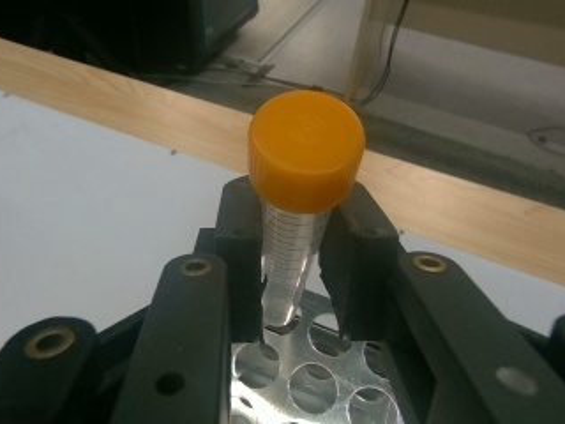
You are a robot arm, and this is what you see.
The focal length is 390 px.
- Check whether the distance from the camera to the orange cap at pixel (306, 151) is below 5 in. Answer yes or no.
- yes
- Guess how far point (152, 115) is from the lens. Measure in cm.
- Roughly 39.8 cm.
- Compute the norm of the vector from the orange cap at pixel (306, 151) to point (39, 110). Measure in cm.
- approx 39.4 cm
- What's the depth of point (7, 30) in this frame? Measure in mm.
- Its depth is about 1233 mm.
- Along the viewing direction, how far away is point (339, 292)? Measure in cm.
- Estimated at 8.5 cm.
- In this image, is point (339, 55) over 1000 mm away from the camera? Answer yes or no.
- yes
